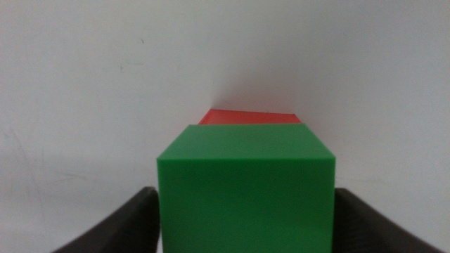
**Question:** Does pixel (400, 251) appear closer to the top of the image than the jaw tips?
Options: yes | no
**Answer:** no

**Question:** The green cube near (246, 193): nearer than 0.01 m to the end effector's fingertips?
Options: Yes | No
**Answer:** No

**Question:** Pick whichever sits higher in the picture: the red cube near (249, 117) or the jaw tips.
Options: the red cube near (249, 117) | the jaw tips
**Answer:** the red cube near (249, 117)

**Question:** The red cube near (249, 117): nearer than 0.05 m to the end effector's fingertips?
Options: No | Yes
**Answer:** No

